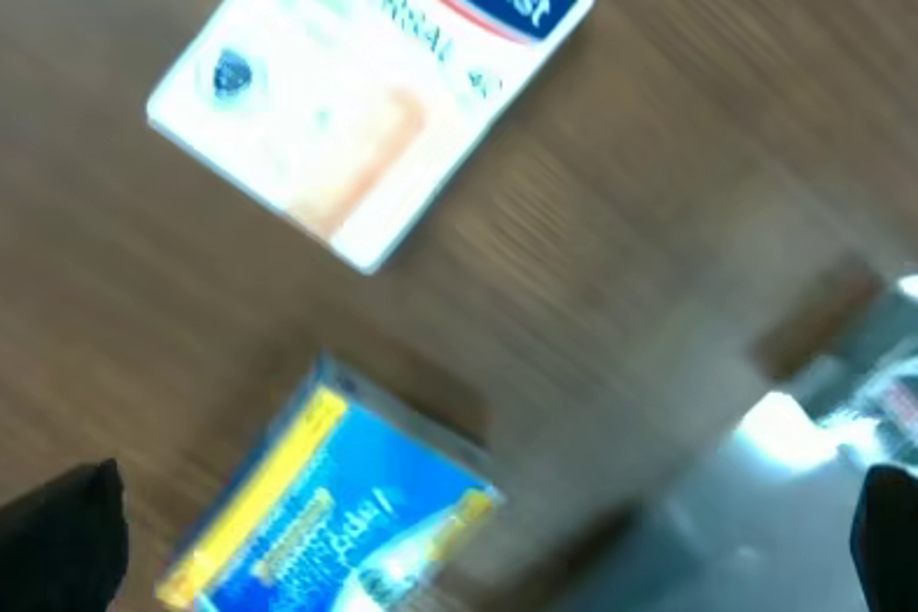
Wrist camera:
The box at pixel (402, 8): lateral and vertical shift needed to align the TCP in m?
0.03 m to the left; 0.04 m up

how far forward along the gripper's axis is the box at pixel (402, 8) relative to the finger tips
(in m)
Approx. 0.15 m

